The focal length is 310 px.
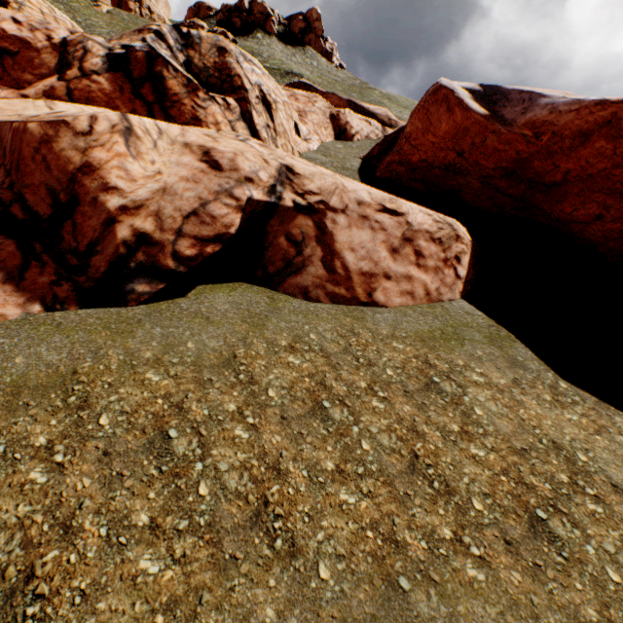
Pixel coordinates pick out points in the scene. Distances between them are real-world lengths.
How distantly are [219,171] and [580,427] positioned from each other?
431 inches

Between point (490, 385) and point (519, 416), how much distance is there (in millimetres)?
886

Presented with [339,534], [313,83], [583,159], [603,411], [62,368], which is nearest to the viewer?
[339,534]

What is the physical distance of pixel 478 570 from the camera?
4.79m

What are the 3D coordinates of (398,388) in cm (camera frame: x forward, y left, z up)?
(734, -205, -182)

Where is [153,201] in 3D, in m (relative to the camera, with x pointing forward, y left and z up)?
(7.49, 3.80, 2.63)

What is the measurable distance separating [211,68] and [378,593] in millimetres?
23208

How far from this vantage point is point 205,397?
6168mm

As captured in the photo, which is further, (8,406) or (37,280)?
(37,280)

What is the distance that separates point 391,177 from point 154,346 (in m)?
18.6

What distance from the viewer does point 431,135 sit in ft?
56.5

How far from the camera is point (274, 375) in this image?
6.95 meters

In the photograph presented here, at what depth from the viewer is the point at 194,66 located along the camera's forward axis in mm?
17547

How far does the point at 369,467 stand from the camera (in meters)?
5.76

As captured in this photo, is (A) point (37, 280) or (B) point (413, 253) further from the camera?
(B) point (413, 253)

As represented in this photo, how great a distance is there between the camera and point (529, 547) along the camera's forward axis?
16.9ft

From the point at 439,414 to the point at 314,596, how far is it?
422 centimetres

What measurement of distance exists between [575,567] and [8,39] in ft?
86.7

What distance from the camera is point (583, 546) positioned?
5289 millimetres

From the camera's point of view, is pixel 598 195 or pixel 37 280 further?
pixel 598 195

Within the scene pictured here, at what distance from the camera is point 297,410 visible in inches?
252

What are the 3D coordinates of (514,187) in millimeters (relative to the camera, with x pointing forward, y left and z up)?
(16125, -10506, 6425)

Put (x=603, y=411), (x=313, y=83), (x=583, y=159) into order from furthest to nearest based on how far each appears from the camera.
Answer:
(x=313, y=83)
(x=583, y=159)
(x=603, y=411)
